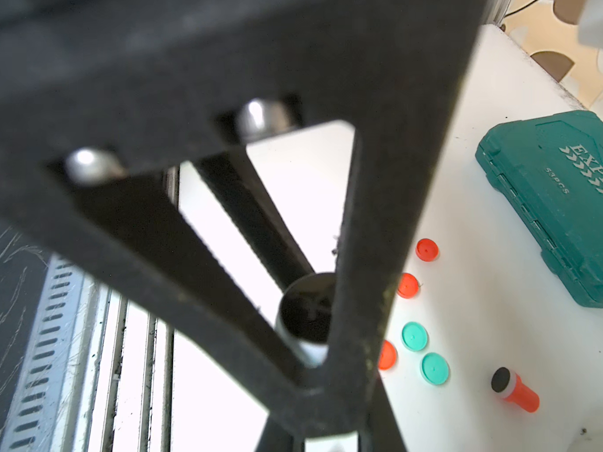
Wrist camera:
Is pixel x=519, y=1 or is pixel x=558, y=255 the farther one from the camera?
pixel x=519, y=1
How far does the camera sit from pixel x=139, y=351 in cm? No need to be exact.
32 cm
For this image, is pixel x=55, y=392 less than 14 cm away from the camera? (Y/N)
N
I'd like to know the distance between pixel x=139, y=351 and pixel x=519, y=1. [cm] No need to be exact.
93 cm
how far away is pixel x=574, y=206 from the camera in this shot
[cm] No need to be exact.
31 cm
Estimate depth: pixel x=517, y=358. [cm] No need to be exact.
29 cm
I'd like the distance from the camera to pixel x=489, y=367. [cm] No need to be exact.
29 cm
